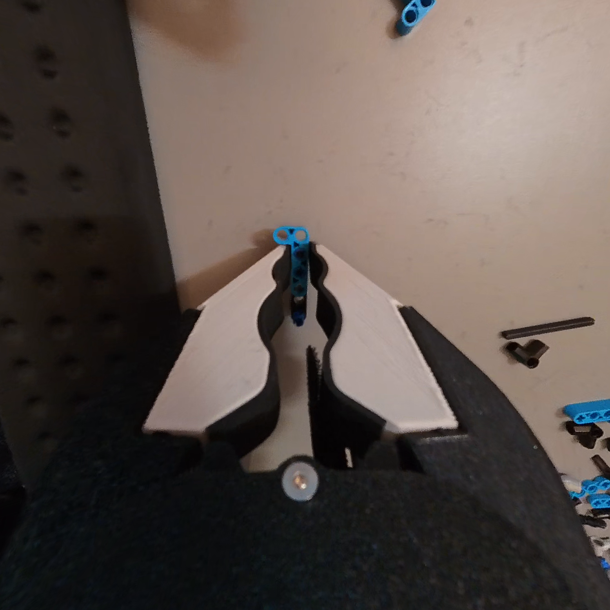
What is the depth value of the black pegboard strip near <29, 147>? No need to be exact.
approximately 124 mm
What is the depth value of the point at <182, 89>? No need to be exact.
approximately 134 mm
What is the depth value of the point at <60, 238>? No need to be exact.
approximately 137 mm
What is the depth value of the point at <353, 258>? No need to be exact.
approximately 163 mm
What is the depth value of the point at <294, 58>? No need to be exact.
approximately 131 mm
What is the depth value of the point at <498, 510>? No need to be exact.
approximately 55 mm
